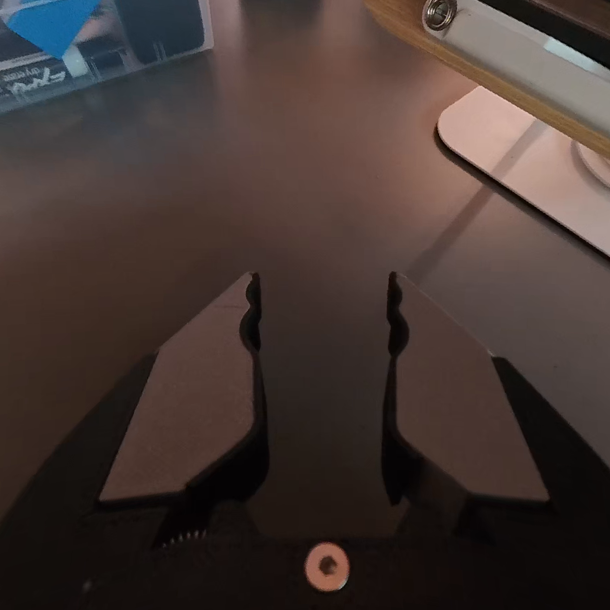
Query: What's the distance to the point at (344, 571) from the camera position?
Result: The point at (344, 571) sits 0.050 m from the camera.
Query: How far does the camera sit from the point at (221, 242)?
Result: The camera depth at the point at (221, 242) is 0.206 m.
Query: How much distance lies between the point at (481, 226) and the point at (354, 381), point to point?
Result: The point at (481, 226) and the point at (354, 381) sit about 0.119 m from each other.
